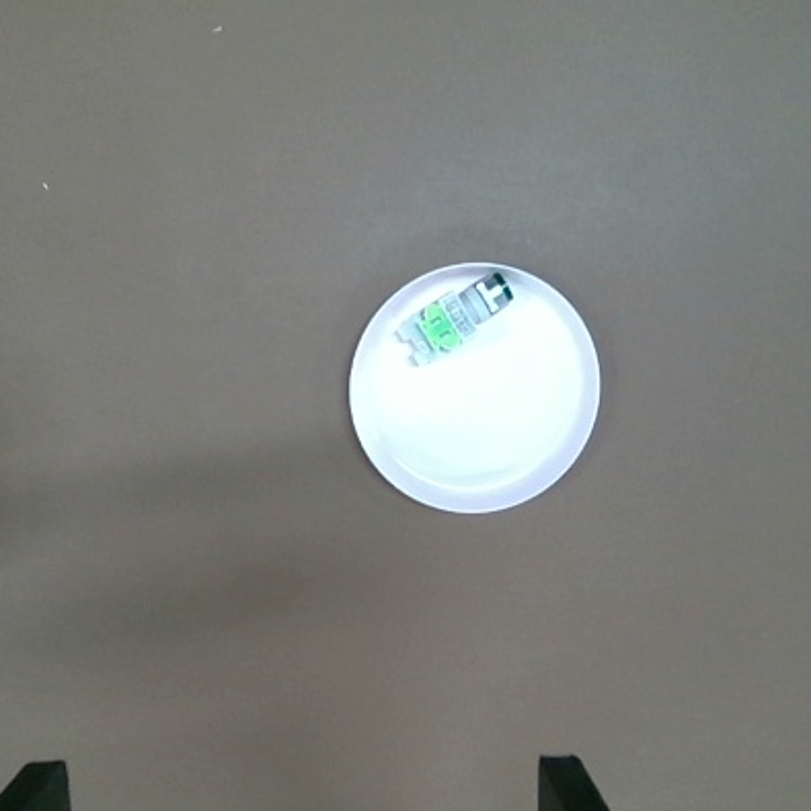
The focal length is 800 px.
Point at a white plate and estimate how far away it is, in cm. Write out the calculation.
Location: (473, 430)
Edge pixels: (474, 263), (474, 512)
Apparent span = 512 − 263 = 249 px
Real span ≈ 18.3 cm
Distance = focal length × real span / apparent span = 800 × 18.3 / 249 = 58.8 cm
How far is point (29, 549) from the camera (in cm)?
63.6
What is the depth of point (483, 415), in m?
0.603
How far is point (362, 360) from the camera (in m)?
0.586
